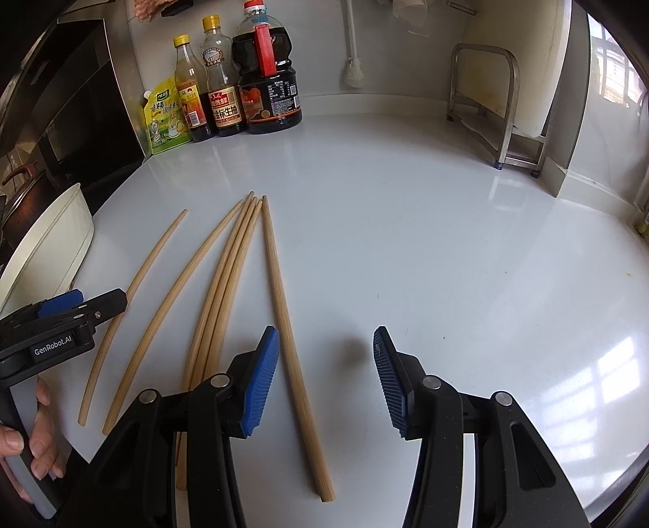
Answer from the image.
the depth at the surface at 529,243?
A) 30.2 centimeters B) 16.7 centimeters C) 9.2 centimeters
B

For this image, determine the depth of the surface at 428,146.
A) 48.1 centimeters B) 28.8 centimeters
B

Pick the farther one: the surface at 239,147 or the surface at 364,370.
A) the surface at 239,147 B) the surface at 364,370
A

